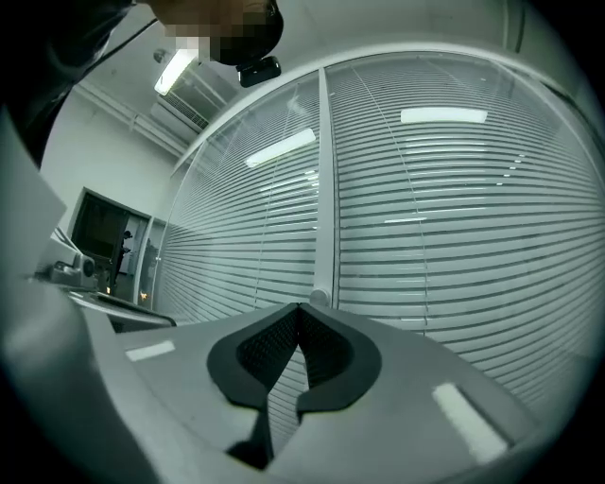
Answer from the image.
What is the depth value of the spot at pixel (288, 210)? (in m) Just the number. 0.356
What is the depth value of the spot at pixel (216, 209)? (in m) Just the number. 0.542
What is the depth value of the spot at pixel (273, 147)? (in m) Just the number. 0.484
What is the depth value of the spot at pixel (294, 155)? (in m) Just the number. 0.413
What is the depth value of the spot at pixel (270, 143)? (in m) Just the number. 0.506
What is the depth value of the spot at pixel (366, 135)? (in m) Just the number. 0.294
